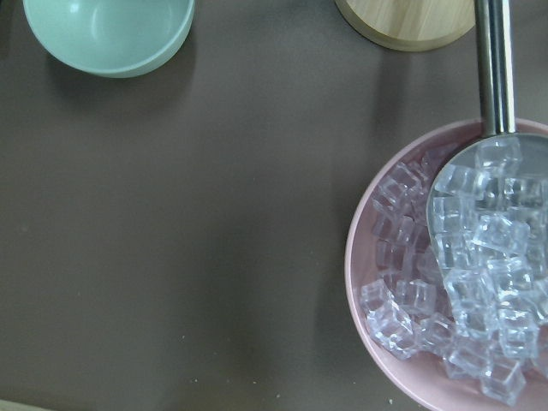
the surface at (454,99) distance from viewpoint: 14.1 inches
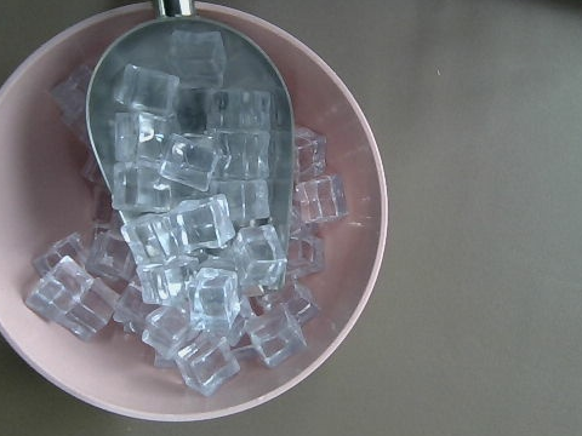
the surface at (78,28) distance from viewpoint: 10.2 inches
